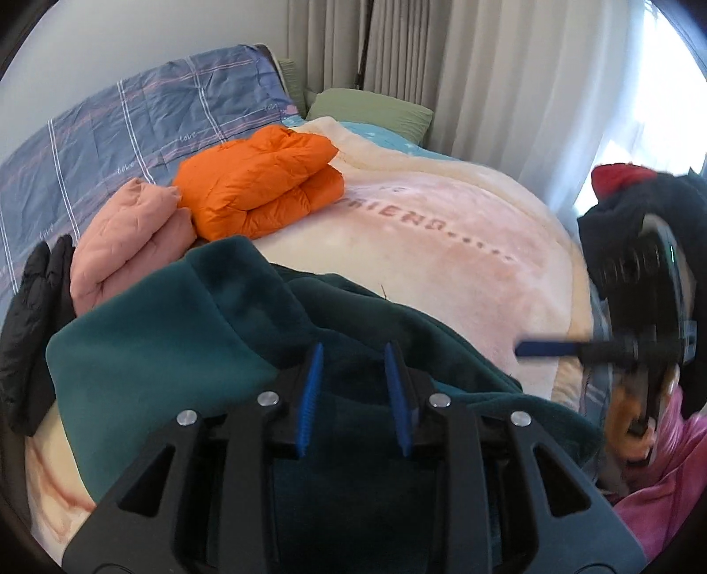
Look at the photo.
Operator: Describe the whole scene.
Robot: A bed is covered with a printed blanket and has several folded, padded items on it, with a large dark teal garment spread in front of a black gripper. Pale curtains hang behind the bed beside a bright window. On the right, a hand holds another black gripper-like device near someone in pink.
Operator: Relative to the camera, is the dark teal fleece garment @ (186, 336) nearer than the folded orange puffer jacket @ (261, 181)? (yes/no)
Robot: yes
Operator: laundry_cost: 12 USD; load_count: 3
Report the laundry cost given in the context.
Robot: 12 USD
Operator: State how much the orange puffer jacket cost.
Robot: Can't tell from the photo.
